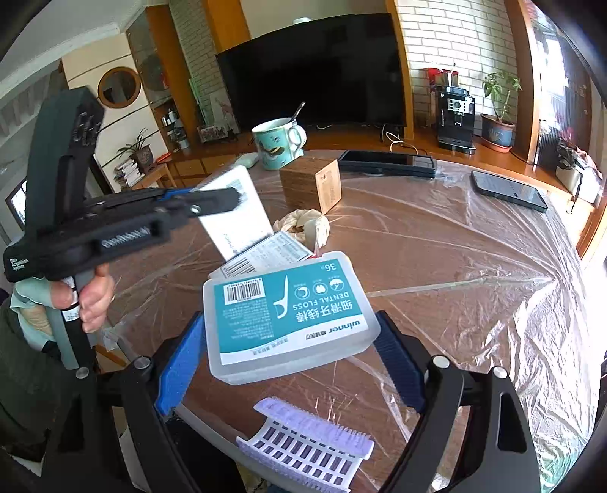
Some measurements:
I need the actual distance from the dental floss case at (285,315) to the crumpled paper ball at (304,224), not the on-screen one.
5.7 inches.
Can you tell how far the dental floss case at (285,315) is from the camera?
4.0 inches.
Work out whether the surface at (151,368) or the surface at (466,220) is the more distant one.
The surface at (466,220).
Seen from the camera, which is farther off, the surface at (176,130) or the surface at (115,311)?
The surface at (176,130).
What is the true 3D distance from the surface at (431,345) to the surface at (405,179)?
9.6 inches.
